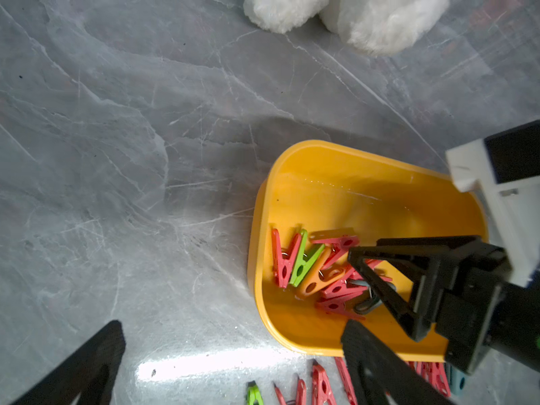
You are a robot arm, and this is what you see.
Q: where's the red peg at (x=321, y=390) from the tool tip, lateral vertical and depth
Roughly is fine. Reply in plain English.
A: Looks like 9 cm right, 17 cm down and 6 cm forward.
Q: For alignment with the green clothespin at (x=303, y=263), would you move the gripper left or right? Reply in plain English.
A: Easy: right.
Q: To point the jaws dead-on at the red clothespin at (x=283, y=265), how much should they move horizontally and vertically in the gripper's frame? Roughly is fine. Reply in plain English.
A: In the end effector's frame, pointing the fingers straight at the red clothespin at (x=283, y=265) calls for a shift of 5 cm right and 7 cm down.
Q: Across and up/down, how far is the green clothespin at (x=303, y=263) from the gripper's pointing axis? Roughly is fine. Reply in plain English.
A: The alignment correction needed for the green clothespin at (x=303, y=263) in the end effector's frame is 7 cm right and 7 cm down.
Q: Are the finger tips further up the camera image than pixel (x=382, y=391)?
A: Yes.
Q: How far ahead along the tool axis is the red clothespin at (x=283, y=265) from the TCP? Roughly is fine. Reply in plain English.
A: Approximately 12 cm.
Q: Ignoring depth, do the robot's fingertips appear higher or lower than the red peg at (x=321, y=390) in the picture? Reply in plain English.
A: The robot's fingertips are higher in the picture.
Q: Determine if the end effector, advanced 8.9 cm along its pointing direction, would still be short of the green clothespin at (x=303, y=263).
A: Yes.
